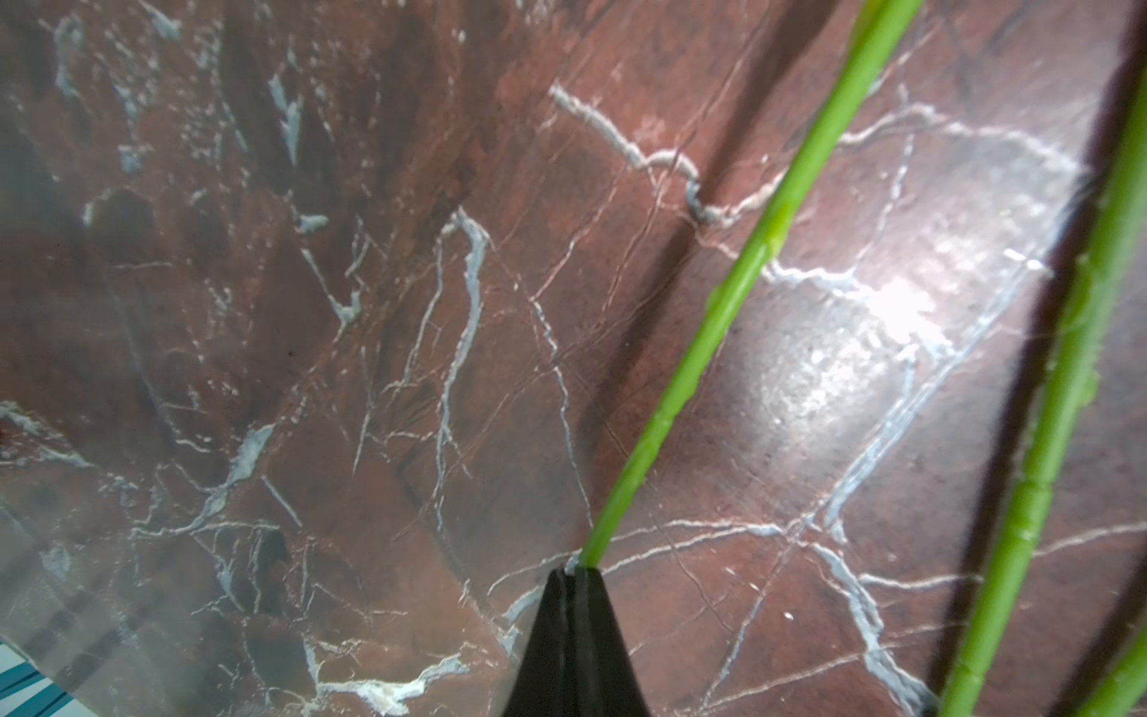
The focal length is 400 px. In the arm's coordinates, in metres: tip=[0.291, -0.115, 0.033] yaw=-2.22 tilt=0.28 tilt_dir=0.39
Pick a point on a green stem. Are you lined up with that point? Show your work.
Green stem: at (882, 33)
Going straight down, the gripper lands at: (590, 521)
Error right in the picture ≈ 0.047 m
Error up in the picture ≈ 0.103 m
Picture right, in the arm's axes = (cos(yaw), sin(yaw)) = (cos(-2.22), sin(-2.22)) = (-0.605, -0.797)
Picture up, in the arm's axes = (-sin(yaw), cos(yaw)) = (0.797, -0.605)
Move = error right · picture right + error up · picture up = 0.047 · (-0.605, -0.797) + 0.103 · (0.797, -0.605) = (0.054, -0.100) m
New position = tip + move = (0.291, -0.115) + (0.054, -0.100) = (0.345, -0.215) m
Length of the move = √(0.054² + (-0.100)²) = 0.114 m
Lined up (within 0.02 m)? 0.114 ≥ 0.02, so no
